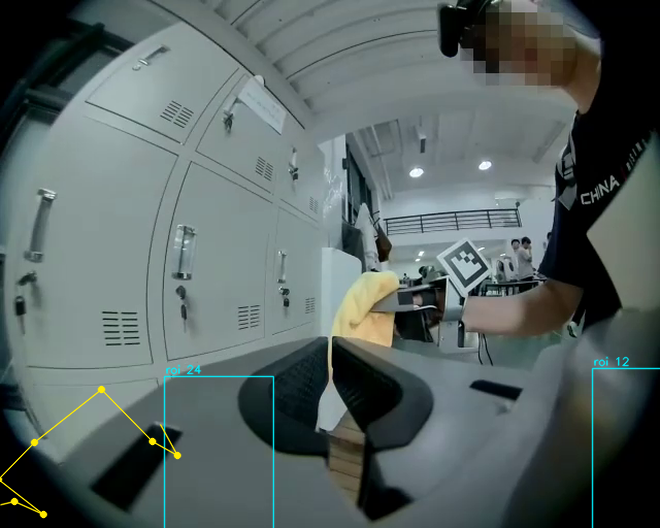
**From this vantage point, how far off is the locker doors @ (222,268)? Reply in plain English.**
328 millimeters or so.

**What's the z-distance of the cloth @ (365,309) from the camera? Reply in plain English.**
219 millimeters or so.

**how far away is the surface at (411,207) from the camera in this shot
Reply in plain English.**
Its depth is about 5152 millimeters.

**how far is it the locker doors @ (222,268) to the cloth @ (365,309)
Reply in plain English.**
Somewhere around 330 millimeters.

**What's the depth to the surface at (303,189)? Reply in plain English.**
Close to 629 millimeters.

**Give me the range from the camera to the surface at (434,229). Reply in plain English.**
4875 millimeters, roughly.

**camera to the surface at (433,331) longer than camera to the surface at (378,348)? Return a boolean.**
True

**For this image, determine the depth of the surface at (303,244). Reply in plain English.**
It's roughly 621 millimeters from the lens.

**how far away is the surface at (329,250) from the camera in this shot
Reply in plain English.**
Roughly 740 millimeters.

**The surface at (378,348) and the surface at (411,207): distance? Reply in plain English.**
~6234 millimeters

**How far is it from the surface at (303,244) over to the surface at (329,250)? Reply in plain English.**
Just about 159 millimeters.

